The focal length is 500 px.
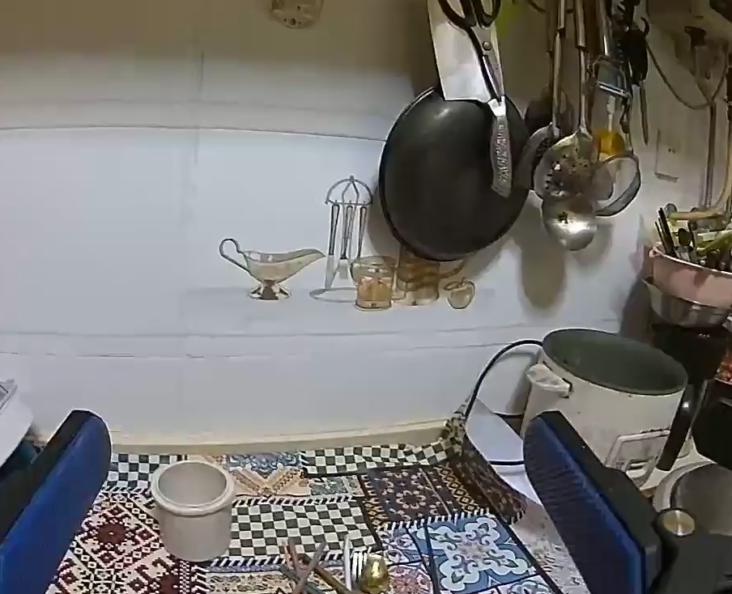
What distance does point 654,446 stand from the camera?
61.9cm

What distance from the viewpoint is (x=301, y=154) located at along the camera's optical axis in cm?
59.7

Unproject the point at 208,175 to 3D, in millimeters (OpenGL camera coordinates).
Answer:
(-188, 147, -566)

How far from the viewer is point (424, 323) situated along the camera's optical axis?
0.733 m

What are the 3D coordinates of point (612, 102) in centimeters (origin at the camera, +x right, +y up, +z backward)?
(37.8, 28.5, -64.4)

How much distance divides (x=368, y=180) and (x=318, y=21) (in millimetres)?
217

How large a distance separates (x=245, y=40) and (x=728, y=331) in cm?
92.8

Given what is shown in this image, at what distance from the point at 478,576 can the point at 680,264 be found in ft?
1.875

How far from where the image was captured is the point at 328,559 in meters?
0.531

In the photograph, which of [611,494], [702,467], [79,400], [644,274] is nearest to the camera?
[611,494]

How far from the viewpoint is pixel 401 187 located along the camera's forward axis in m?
0.585

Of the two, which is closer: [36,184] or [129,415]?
[36,184]

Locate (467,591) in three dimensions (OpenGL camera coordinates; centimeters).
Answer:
(12.4, -33.9, -49.6)

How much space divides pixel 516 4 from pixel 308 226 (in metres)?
0.439

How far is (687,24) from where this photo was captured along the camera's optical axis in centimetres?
67.3

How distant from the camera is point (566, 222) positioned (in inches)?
26.68

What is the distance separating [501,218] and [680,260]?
347mm

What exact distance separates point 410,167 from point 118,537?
22.30 inches

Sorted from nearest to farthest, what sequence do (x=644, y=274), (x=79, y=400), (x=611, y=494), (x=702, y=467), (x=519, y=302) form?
(x=611, y=494) < (x=702, y=467) < (x=79, y=400) < (x=519, y=302) < (x=644, y=274)

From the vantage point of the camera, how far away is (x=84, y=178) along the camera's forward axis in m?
0.514

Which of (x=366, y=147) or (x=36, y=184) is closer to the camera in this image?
(x=36, y=184)

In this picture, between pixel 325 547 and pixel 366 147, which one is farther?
pixel 366 147

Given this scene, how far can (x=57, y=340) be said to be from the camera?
559 mm
